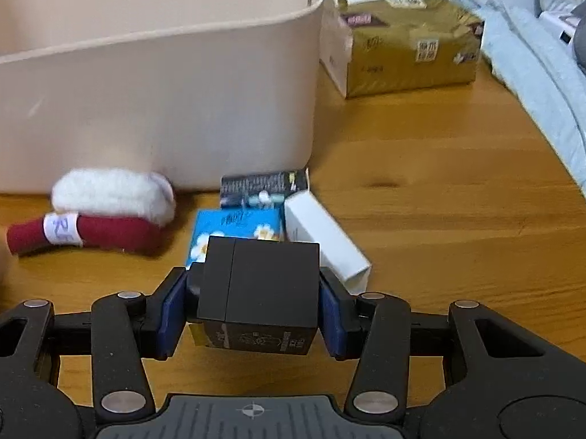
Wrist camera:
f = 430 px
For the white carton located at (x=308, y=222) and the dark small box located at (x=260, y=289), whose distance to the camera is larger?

the white carton

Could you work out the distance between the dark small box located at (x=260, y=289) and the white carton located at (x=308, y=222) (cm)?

9.4 cm

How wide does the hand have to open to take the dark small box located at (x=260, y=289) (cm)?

3.4 cm

